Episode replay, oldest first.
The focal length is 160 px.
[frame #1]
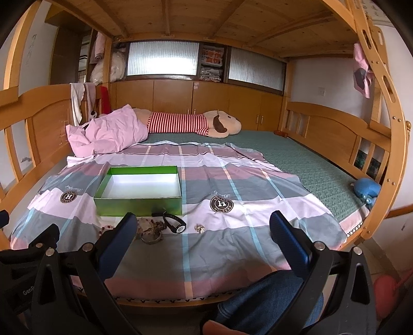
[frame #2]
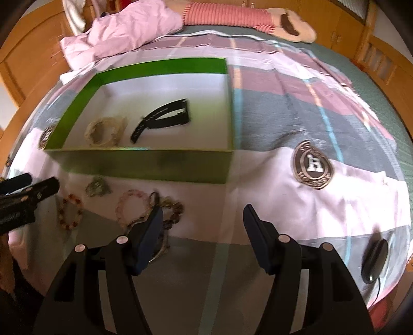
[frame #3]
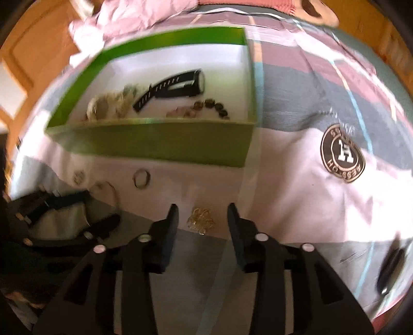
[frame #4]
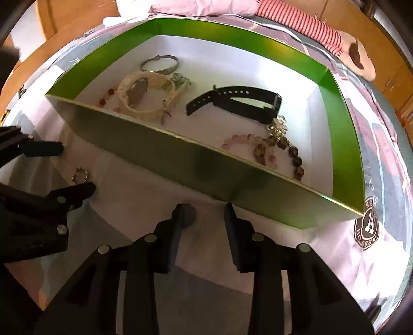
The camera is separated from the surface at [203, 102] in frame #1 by 1472 mm.
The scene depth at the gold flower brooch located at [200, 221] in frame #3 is 143 mm.
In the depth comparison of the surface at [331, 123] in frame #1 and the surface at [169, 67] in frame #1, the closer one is the surface at [331, 123] in frame #1.
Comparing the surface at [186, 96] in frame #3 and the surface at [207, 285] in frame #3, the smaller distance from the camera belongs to the surface at [207, 285] in frame #3.
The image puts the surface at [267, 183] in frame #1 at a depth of 657 mm.
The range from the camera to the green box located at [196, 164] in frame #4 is 83 mm.
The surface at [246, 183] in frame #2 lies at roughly 193 mm from the camera.
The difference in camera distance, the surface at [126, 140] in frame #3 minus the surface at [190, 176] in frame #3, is -25 mm.
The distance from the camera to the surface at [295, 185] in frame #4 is 63 mm.
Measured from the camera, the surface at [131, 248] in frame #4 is 63 mm away.
